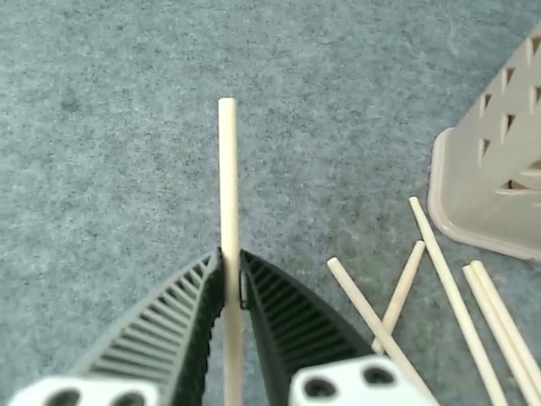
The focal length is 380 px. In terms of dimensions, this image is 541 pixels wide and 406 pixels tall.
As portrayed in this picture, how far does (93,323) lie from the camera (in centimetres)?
16.9

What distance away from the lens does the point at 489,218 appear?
18.0cm

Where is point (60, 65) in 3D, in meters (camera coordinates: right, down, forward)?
(-0.127, -0.084, 0.232)

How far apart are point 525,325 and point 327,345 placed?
0.486 ft

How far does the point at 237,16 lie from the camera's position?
0.26 meters

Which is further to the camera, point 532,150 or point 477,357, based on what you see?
point 477,357

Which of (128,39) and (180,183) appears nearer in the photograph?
(180,183)

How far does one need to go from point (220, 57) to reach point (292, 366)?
211mm

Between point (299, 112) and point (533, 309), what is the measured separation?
0.525 feet

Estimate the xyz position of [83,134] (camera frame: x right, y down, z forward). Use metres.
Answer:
(-0.103, -0.039, 0.212)

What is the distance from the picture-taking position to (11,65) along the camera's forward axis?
23.0 centimetres

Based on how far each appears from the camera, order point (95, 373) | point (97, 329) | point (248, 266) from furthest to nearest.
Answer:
1. point (97, 329)
2. point (248, 266)
3. point (95, 373)

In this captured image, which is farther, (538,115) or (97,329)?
(97,329)

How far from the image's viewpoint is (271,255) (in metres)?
0.19

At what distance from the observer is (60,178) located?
200 millimetres

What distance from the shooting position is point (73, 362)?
0.16 m

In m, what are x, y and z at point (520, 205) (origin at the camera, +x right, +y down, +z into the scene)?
(0.107, 0.001, 0.164)

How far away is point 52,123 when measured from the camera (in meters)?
0.21

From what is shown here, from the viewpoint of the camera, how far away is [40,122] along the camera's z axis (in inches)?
8.43

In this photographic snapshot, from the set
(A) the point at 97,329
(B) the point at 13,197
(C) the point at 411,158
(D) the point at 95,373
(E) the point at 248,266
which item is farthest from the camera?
(C) the point at 411,158

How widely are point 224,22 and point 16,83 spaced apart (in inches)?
5.27

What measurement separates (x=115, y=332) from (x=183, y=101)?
166 mm

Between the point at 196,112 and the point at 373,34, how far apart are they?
13.8cm
